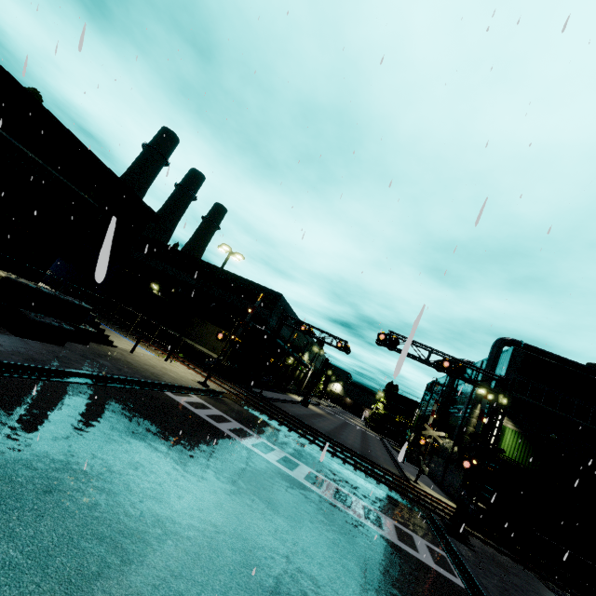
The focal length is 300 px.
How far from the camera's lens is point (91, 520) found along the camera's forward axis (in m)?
5.16

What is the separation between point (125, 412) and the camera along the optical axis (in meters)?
10.3

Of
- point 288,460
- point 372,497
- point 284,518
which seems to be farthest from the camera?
point 372,497

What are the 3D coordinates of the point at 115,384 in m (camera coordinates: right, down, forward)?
(-7.56, 3.58, 12.38)

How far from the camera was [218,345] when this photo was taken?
29078mm

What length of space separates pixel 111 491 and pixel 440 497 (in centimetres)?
2827

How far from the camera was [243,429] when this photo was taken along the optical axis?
15.8 m

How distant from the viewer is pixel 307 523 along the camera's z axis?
29.9 ft

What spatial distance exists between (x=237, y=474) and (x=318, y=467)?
7595mm

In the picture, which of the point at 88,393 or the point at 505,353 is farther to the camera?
the point at 505,353

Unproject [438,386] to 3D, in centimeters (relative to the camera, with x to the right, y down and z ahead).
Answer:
(2540, 1612, 5400)

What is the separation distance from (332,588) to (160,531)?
4.11 meters

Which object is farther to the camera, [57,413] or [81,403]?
[81,403]

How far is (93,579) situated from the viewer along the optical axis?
165 inches

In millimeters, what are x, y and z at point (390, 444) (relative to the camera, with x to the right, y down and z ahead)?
(18666, 29547, 60031)

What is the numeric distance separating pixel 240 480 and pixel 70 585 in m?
6.17

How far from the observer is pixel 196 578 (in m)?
5.09

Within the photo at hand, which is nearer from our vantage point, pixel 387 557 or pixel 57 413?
pixel 57 413

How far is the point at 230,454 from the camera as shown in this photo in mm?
11398

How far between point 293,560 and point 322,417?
40.5 m

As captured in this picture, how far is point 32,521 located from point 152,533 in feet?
6.37

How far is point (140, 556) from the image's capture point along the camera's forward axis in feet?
16.2

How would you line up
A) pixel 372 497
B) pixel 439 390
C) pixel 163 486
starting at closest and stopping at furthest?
pixel 163 486 < pixel 372 497 < pixel 439 390
